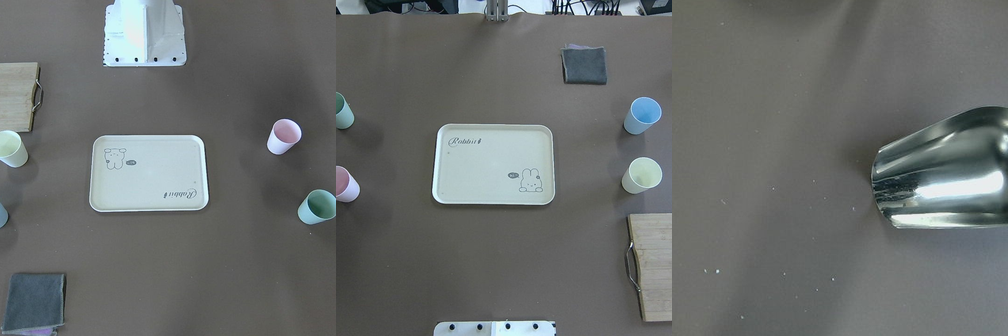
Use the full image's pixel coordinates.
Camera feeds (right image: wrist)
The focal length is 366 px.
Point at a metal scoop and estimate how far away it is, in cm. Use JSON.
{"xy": [967, 167], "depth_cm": 31.0}
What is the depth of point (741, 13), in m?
0.37
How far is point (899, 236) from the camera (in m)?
0.33
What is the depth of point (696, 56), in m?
0.36
